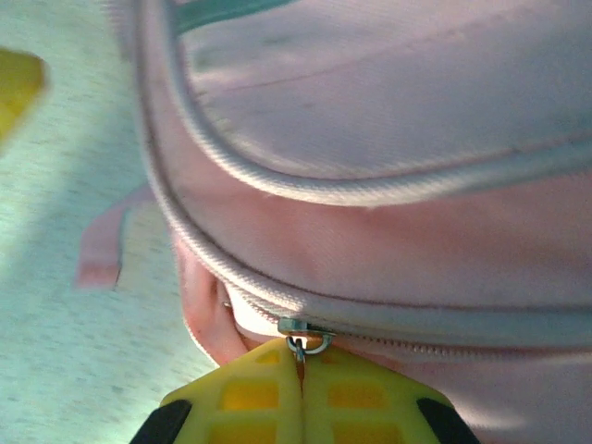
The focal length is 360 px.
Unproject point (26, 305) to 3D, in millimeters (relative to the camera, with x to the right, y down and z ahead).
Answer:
(-185, 55, 245)

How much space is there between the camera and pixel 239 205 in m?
0.097

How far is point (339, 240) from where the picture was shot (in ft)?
0.287

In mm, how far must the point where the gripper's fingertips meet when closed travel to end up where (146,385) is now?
159

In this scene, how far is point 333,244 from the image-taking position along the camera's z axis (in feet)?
0.287

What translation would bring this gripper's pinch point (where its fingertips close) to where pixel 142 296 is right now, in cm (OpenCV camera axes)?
(-9.7, 0.9, 12.9)

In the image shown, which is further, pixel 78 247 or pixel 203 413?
pixel 78 247

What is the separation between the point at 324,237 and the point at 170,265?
159 mm

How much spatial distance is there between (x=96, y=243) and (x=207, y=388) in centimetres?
20.9

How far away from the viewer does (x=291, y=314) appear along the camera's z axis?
0.286 ft

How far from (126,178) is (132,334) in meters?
0.102

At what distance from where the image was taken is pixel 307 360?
0.261 ft

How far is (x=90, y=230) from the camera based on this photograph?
0.798 ft

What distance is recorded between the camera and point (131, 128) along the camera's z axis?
9.90 inches

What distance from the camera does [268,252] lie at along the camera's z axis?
0.091m

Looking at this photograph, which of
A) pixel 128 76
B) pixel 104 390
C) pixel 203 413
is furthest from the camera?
pixel 128 76

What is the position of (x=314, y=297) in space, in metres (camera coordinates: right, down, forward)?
(0.004, 0.017, 0.084)

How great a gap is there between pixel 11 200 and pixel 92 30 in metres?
0.146

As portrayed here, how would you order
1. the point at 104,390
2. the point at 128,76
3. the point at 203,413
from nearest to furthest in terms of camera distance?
the point at 203,413 → the point at 104,390 → the point at 128,76

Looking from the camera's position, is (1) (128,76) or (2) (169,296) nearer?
(2) (169,296)

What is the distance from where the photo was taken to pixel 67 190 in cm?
25.6

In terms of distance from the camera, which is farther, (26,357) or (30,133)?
(30,133)

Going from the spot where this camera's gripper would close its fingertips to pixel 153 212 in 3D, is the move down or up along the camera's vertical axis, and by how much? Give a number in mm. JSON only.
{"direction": "up", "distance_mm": 43}

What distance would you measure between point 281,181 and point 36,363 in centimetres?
24.1

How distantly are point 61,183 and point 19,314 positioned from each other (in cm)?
9.4

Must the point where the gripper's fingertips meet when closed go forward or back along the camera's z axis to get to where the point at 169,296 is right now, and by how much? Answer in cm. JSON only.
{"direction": "forward", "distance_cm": 12.5}

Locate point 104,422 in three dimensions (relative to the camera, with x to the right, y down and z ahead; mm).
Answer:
(-114, 117, 212)
